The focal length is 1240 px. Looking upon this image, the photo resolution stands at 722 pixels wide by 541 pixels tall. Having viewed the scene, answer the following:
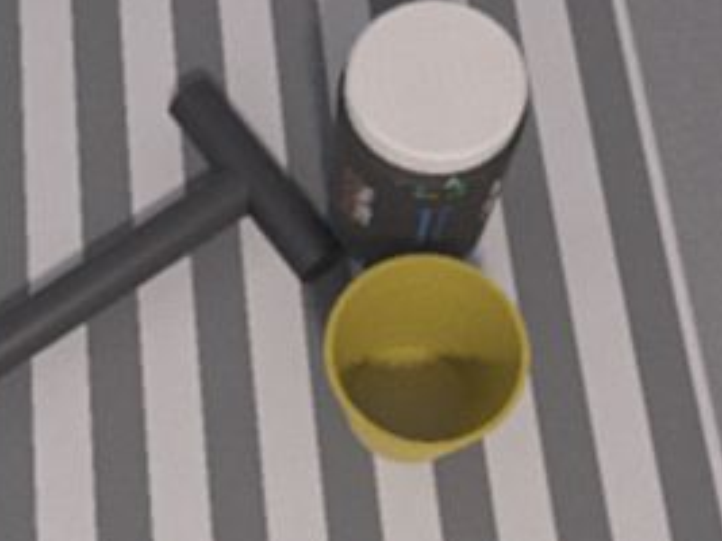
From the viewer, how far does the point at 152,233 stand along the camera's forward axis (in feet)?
1.881

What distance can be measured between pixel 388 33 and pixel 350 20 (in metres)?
0.158

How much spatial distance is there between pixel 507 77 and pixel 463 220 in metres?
0.071

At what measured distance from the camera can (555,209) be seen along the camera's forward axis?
61.8 cm

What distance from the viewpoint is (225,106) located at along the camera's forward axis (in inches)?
23.69

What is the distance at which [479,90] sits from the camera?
0.491 metres

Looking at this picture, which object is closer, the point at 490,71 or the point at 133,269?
the point at 490,71

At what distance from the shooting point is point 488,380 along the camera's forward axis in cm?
54.5

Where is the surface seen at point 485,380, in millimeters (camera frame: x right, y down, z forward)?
(55, 48, 549)

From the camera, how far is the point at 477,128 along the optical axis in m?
0.485

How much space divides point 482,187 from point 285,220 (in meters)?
0.108

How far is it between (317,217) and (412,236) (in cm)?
6.1

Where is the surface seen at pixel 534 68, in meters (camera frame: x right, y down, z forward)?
(0.089, -0.103, 0.647)

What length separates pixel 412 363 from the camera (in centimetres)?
58.0

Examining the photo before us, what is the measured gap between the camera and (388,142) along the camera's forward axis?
482 millimetres
